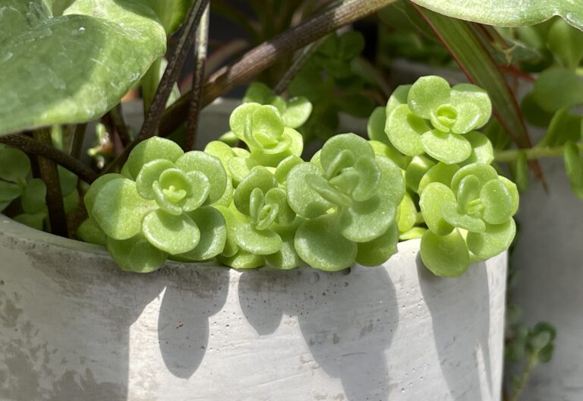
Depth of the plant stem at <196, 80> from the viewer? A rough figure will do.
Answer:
30 cm
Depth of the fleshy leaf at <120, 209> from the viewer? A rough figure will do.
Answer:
24 cm
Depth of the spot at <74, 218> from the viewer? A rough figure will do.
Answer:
29 cm
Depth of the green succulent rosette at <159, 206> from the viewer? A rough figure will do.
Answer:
24 cm
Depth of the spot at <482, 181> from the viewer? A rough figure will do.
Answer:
26 cm
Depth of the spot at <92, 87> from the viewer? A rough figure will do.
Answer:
21 cm
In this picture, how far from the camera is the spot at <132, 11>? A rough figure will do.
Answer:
26 cm
